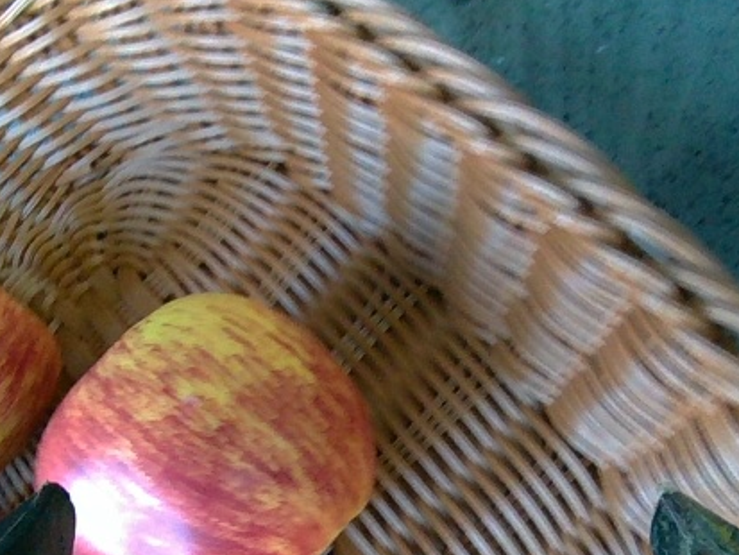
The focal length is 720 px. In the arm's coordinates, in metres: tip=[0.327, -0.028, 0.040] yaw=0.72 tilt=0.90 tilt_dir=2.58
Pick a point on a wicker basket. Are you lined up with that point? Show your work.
Wicker basket: pixel (145, 122)
Where the gripper would land if lowered straight down: (437, 553)
Offset right in the picture ≈ -0.086 m
Offset up in the picture ≈ 0.137 m
Picture right, in the arm's axes = (cos(yaw), sin(yaw)) = (cos(0.72), sin(0.72)) = (0.752, 0.659)
Picture up, in the arm's axes = (-sin(yaw), cos(yaw)) = (-0.659, 0.752)
Move = offset right * picture right + offset up * picture up = -0.086 * (0.752, 0.659) + 0.137 * (-0.659, 0.752) = (-0.155, 0.046) m
Goal = tip + move = (0.327, -0.028) + (-0.155, 0.046) = (0.172, 0.018) m
Distance to move = sqrt((-0.155)^2 + 0.046^2) = 0.162 m
Lined up (within 0.02 m)? 0.162 >= 0.02, so no
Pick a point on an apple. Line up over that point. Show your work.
Apple: pixel (210, 450)
Where the gripper would land if lowered straight down: (437, 553)
Offset right in the picture ≈ -0.036 m
Offset up in the picture ≈ 0.016 m
Picture right, in the arm's axes = (cos(yaw), sin(yaw)) = (cos(0.72), sin(0.72)) = (0.752, 0.659)
Picture up, in the arm's axes = (-sin(yaw), cos(yaw)) = (-0.659, 0.752)
Move = offset right * picture right + offset up * picture up = -0.036 * (0.752, 0.659) + 0.016 * (-0.659, 0.752) = (-0.038, -0.012) m
Goal = tip + move = (0.327, -0.028) + (-0.038, -0.012) = (0.289, -0.040) m
Distance to move = sqrt((-0.038)^2 + (-0.012)^2) = 0.040 m
Lined up already (within 0.02 m)? 0.040 >= 0.02, so no
